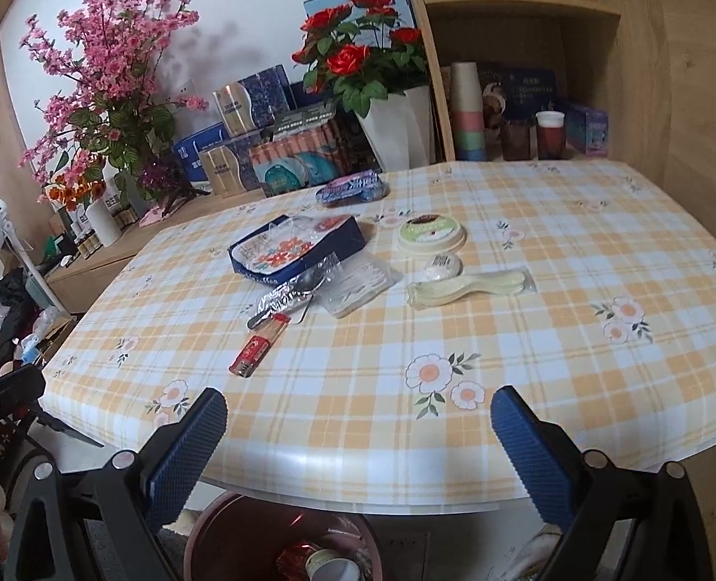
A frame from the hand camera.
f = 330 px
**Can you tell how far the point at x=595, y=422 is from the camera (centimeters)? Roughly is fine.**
18

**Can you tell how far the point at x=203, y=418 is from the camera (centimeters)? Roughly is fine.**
9

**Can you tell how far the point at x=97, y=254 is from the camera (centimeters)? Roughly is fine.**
106

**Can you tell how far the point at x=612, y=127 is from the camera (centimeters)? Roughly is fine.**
52

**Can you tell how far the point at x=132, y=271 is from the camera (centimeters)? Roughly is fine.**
64

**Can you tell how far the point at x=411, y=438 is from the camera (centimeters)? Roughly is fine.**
22

